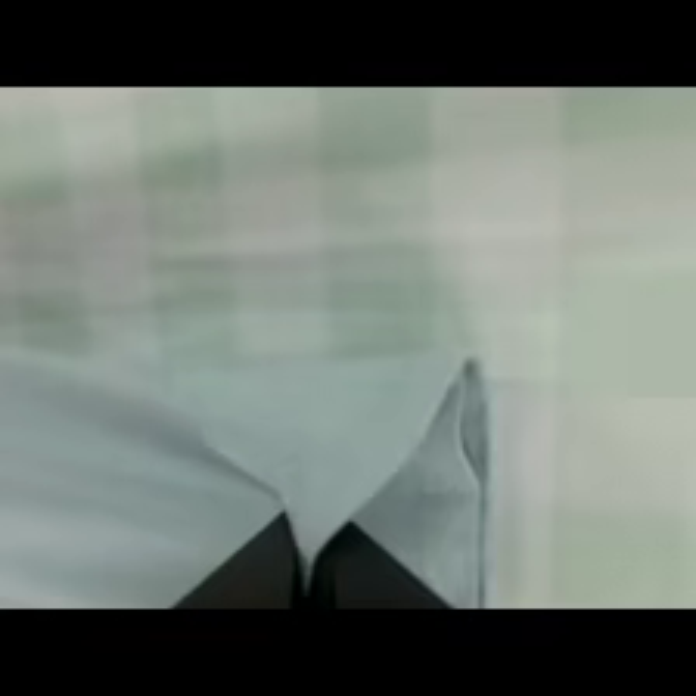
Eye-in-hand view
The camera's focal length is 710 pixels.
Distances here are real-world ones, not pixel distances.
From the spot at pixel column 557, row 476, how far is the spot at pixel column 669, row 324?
6.0cm

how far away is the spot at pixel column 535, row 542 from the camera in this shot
24.6cm

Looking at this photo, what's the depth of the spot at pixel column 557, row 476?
24.0cm

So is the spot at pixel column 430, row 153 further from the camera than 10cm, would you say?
yes

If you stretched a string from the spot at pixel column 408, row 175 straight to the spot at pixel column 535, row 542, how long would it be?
13.3cm

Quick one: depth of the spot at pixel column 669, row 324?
21.9cm

